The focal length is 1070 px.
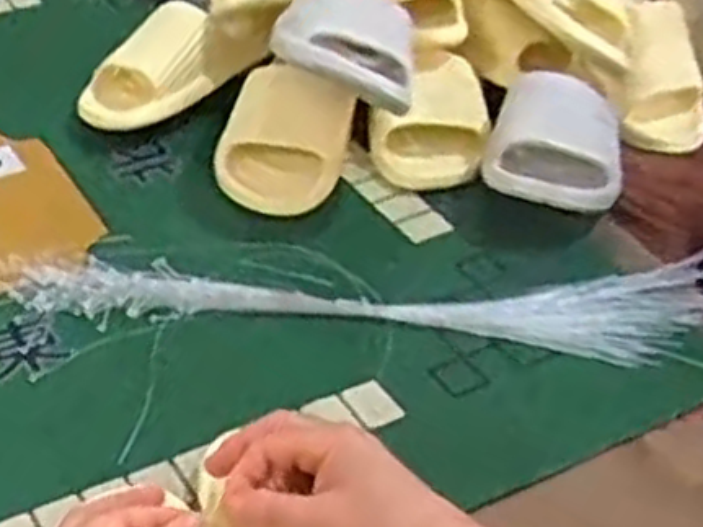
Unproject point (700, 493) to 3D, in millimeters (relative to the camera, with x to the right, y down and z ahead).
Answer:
(219, 146, 689)

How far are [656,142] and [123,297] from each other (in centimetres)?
53.5

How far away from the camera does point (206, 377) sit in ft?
2.35

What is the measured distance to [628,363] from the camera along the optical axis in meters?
0.76

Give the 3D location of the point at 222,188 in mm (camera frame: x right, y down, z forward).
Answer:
(-109, -62, 903)

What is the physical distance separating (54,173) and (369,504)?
1.561ft

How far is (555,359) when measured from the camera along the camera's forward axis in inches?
29.85

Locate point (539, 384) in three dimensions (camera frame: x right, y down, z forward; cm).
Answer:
(12.8, 8.4, 74.6)

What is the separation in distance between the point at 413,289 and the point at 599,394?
0.15 m

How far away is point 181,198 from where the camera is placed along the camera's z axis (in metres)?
0.87

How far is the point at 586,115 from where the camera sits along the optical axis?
2.937 feet

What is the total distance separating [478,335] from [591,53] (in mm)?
298

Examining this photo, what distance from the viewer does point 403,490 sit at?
1.711ft

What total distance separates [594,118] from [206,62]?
33.2 centimetres

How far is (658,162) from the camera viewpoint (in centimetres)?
100.5

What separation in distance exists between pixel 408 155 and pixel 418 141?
1.5 centimetres

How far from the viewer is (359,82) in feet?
2.58

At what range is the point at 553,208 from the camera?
0.85 m
